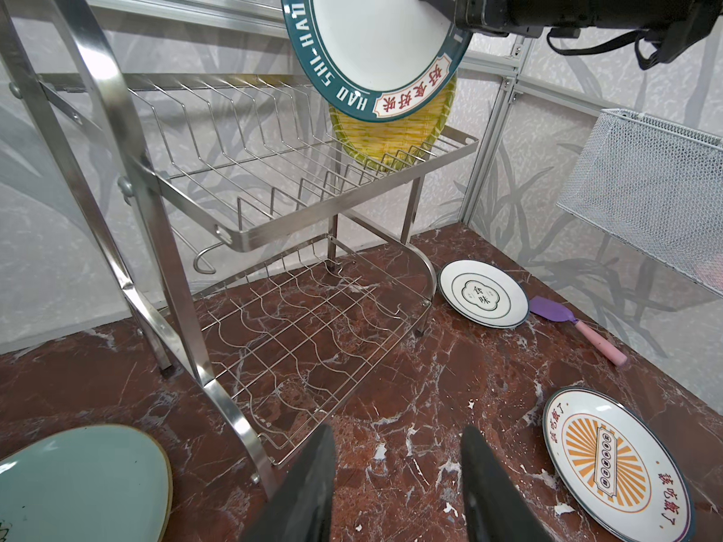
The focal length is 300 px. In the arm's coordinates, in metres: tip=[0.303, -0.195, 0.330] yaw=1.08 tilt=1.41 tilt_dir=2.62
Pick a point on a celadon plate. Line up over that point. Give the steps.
Celadon plate: pixel (86, 486)
Where the gripper would land: below the picture
Gap right in the picture ~ -0.269 m
Gap up in the picture ~ 0.090 m
Picture right, in the arm's axes = (cos(yaw), sin(yaw)) = (cos(1.08), sin(1.08)) = (0.471, 0.882)
Picture up, in the arm's axes = (-sin(yaw), cos(yaw)) = (-0.882, 0.471)
Move = gap right * picture right + gap up * picture up = -0.269 * (0.471, 0.882) + 0.090 * (-0.882, 0.471) = (-0.206, -0.195) m
New position = tip + move = (0.303, -0.195) + (-0.206, -0.195) = (0.097, -0.390) m
Distance to move = sqrt((-0.206)**2 + (-0.195)**2) = 0.284 m
Already lined up (within 0.02 m)? 0.284 >= 0.02, so no
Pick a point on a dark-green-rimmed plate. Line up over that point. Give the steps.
Dark-green-rimmed plate: pixel (378, 53)
Where the gripper would land: below the picture
Gap right in the picture ~ -0.033 m
Gap up in the picture ~ 0.317 m
Picture right, in the arm's axes = (cos(yaw), sin(yaw)) = (cos(1.08), sin(1.08)) = (0.471, 0.882)
Picture up, in the arm's axes = (-sin(yaw), cos(yaw)) = (-0.882, 0.471)
Move = gap right * picture right + gap up * picture up = -0.033 * (0.471, 0.882) + 0.317 * (-0.882, 0.471) = (-0.295, 0.120) m
New position = tip + move = (0.303, -0.195) + (-0.295, 0.120) = (0.008, -0.075) m
Distance to move = sqrt((-0.295)**2 + 0.120**2) = 0.318 m
Already lined up (within 0.02 m)? 0.318 >= 0.02, so no
